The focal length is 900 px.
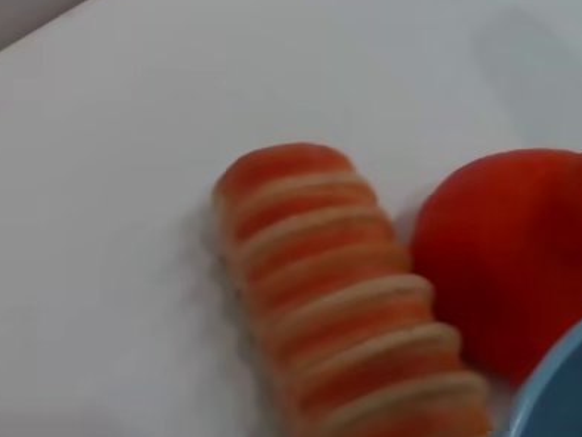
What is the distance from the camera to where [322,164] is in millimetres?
317

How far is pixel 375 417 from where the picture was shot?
26.6cm

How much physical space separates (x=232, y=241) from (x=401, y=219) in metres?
0.081

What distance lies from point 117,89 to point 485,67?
0.169 metres

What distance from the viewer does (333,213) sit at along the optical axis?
301mm

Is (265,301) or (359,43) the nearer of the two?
(265,301)

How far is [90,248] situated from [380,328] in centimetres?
11.1

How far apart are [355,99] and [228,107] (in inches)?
2.23

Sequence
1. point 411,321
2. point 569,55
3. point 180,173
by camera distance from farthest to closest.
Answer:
point 569,55 → point 180,173 → point 411,321

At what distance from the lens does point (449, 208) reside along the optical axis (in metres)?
0.319

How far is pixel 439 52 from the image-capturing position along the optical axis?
421 mm

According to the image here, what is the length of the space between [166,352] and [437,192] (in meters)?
0.114

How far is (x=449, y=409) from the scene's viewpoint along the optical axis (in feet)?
0.886

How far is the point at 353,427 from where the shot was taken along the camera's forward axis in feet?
0.872

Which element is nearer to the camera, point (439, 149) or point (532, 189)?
point (532, 189)

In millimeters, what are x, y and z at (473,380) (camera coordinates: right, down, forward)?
(54, 48, 280)

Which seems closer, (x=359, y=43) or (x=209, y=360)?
(x=209, y=360)

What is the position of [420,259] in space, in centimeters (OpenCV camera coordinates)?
(4.5, 1.4, 32.3)

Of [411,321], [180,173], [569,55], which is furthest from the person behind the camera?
[569,55]

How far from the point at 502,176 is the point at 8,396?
0.180m

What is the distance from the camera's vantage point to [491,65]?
0.422 metres

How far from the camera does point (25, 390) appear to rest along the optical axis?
0.947 ft

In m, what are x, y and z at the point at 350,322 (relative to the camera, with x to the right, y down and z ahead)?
(0.018, 0.032, 0.282)
